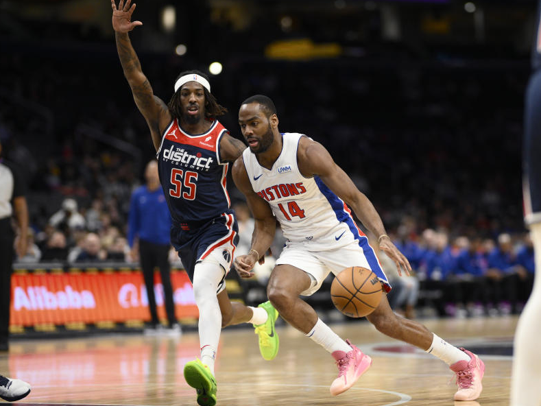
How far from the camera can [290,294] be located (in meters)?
5.78

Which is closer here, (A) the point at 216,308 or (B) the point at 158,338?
(A) the point at 216,308

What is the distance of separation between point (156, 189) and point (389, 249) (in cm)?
829

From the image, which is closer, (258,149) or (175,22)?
(258,149)

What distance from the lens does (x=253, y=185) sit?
603 centimetres

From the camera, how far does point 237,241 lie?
6.36 metres

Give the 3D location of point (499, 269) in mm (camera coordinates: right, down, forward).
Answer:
(5391, 1558, 20566)

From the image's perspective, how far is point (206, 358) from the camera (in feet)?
18.1

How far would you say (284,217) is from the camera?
20.1 ft

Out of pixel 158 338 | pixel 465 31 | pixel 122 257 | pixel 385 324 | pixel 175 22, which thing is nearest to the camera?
pixel 385 324

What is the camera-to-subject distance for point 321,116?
31658 millimetres

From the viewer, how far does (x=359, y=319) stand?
17815mm

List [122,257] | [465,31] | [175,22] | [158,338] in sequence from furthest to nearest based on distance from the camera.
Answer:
1. [465,31]
2. [175,22]
3. [122,257]
4. [158,338]

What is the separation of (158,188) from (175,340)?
2.34 meters

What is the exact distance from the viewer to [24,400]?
580cm

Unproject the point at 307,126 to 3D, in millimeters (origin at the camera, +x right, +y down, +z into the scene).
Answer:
(1305, -2694, 30853)

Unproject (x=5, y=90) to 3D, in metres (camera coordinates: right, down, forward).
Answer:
(-7.36, -3.13, 24.38)

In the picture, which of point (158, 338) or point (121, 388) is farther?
point (158, 338)

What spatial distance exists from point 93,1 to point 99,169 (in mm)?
12563

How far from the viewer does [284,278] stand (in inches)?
231

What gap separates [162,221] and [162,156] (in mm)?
6645

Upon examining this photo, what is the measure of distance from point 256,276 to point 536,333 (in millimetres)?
12437

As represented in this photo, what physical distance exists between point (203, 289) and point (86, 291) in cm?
791
